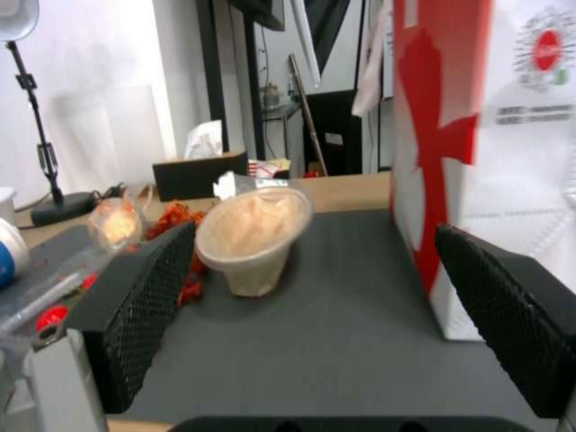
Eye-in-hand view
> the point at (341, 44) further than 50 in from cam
yes
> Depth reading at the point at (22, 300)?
around 16.8 in
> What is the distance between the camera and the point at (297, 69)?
around 104.4 in
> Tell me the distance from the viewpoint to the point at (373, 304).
around 13.2 in
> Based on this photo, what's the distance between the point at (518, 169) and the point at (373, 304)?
around 6.7 in
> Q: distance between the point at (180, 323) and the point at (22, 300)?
around 10.7 in
